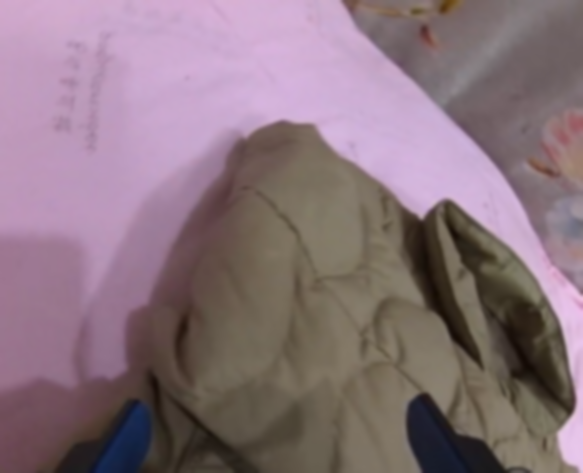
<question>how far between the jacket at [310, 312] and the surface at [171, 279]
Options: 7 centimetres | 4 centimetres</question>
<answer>7 centimetres</answer>
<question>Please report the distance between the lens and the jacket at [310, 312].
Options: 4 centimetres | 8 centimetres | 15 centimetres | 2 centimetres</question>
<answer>15 centimetres</answer>
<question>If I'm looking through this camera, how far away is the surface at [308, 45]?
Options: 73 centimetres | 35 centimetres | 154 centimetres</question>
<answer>35 centimetres</answer>
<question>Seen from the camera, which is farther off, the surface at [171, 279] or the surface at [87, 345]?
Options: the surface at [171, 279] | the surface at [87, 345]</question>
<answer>the surface at [171, 279]</answer>
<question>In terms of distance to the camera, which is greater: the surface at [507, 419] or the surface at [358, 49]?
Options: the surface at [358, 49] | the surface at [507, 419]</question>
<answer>the surface at [358, 49]</answer>
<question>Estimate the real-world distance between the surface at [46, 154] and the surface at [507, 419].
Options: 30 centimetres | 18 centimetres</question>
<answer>30 centimetres</answer>
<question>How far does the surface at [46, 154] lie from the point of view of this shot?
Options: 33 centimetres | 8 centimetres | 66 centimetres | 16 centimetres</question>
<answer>16 centimetres</answer>
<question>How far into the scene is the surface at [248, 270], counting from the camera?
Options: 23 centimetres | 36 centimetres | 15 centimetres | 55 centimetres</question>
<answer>15 centimetres</answer>
